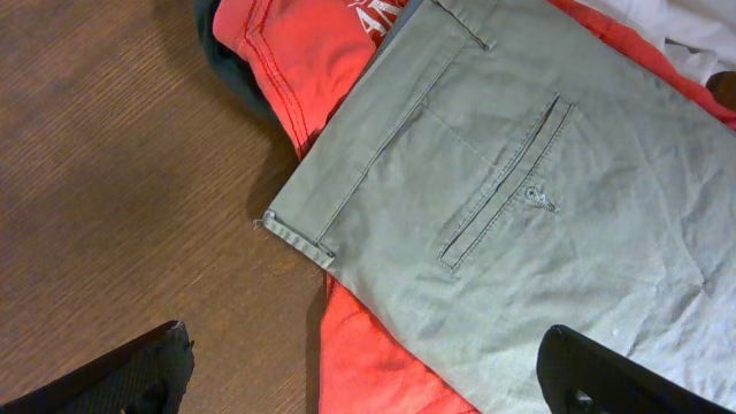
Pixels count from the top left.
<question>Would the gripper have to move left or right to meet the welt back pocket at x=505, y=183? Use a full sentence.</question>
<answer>The welt back pocket at x=505, y=183 lies to the gripper's right.</answer>
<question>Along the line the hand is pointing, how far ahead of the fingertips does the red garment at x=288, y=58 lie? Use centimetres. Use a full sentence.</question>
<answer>Projected onto the approach axis, the distance from the fingertips to the red garment at x=288, y=58 comes to 15.1 centimetres.</answer>
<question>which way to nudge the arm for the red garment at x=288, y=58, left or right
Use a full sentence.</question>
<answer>Horizontally, the red garment at x=288, y=58 is offset from the gripper to the left.</answer>
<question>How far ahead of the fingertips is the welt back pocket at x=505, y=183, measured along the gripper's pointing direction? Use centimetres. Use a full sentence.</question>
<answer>Counting only the direction the gripper points, the welt back pocket at x=505, y=183 is ahead of the jaw tips by 15.1 centimetres.</answer>
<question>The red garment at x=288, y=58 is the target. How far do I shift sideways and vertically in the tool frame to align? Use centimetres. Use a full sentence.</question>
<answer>To center the red garment at x=288, y=58 on the tool axis, the gripper moves 4.4 centimetres to the left and 6.0 centimetres up.</answer>
